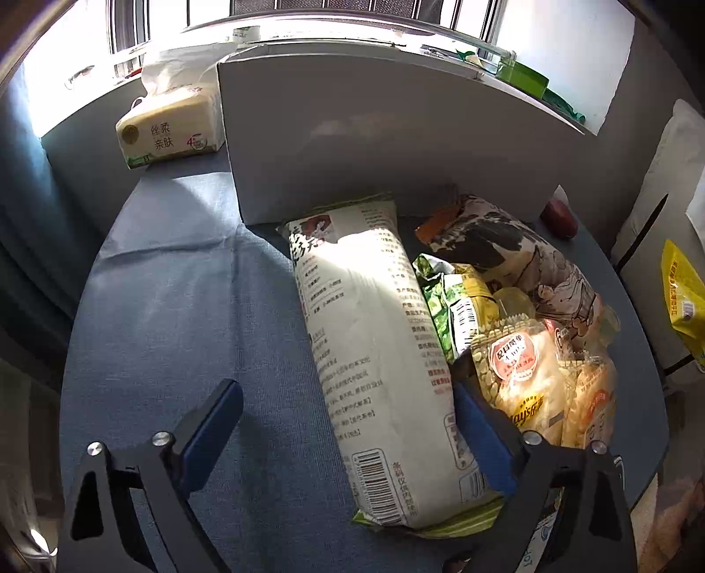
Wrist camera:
In this image, the spot at pixel (289, 413) is behind the spot at pixel (179, 432) by roughly 0.052m.
From the viewpoint, the spot at pixel (385, 287) is farther than the spot at pixel (393, 433) by approximately 0.026m.
From the lens, the spot at pixel (191, 253) is about 0.164m away.
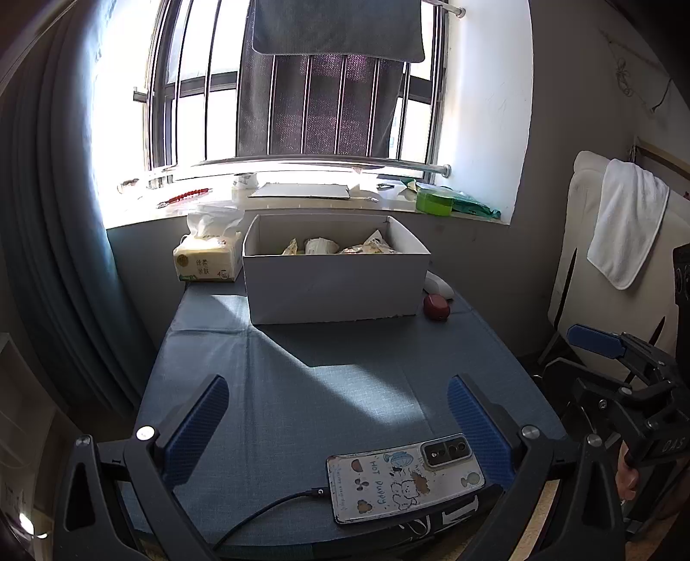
In this image, the spot at pixel (242, 271) is behind the spot at pixel (233, 345) by roughly 0.181m.
From the viewpoint, the spot at pixel (159, 265) is farther than the spot at pixel (463, 464) by approximately 0.332m.
From the lens, the spot at pixel (507, 344) is about 1.014m away.
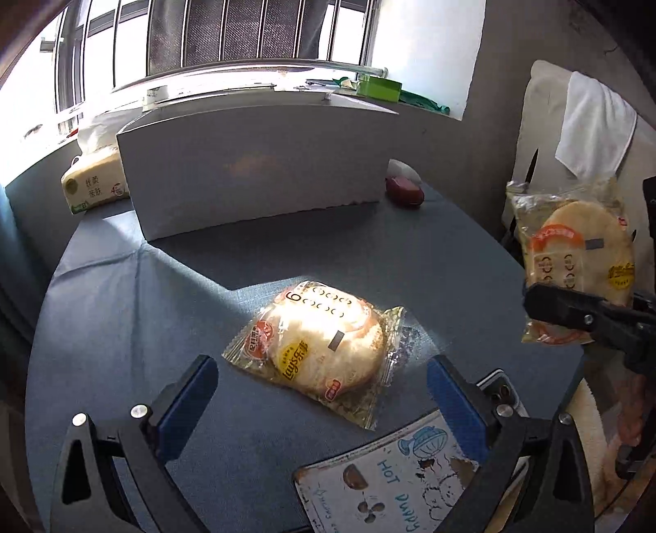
In this image, the spot at pixel (244, 235) is behind the spot at pixel (416, 325) by roughly 0.051m.
From the lens, the spot at pixel (386, 463) is about 0.103m away.
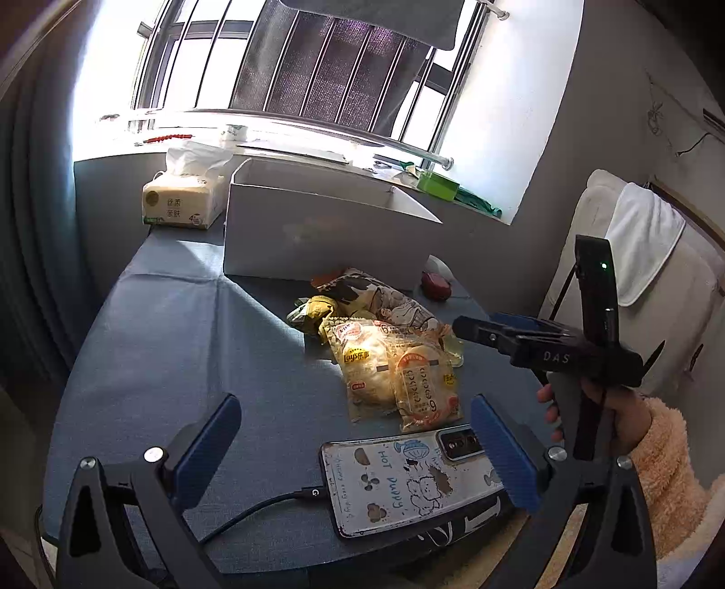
In this image, the spot at pixel (280, 176) is behind the spot at pixel (518, 370) by roughly 0.083m.
From the lens, the spot at pixel (256, 323) is about 0.277m away.
